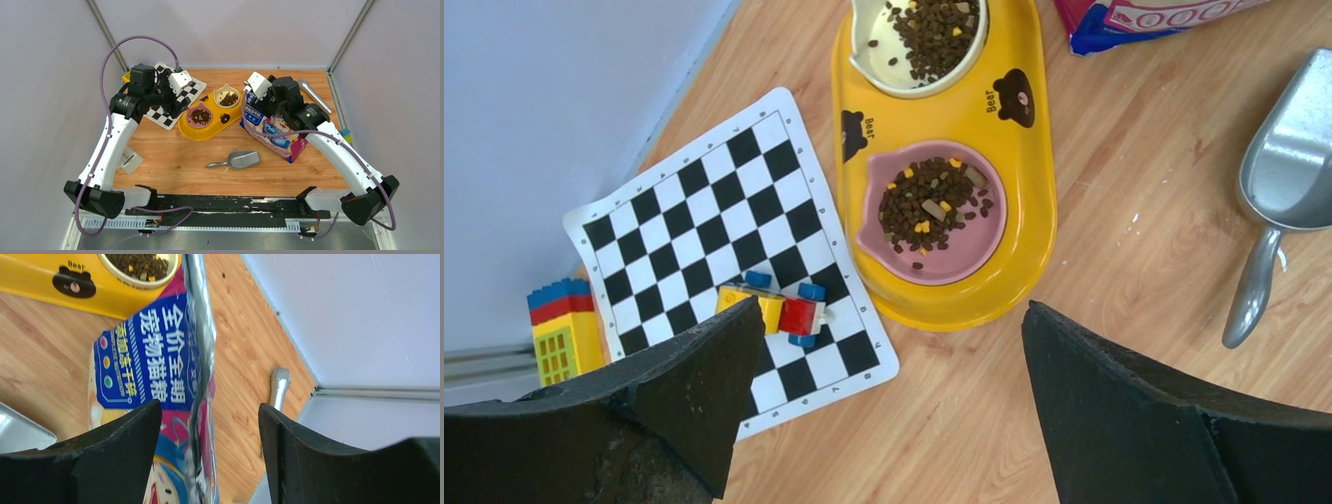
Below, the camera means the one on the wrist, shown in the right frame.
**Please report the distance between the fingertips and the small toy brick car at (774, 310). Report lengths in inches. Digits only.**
10.9

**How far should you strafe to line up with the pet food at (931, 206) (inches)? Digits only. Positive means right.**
+1.2

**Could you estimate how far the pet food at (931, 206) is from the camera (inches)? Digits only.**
16.1

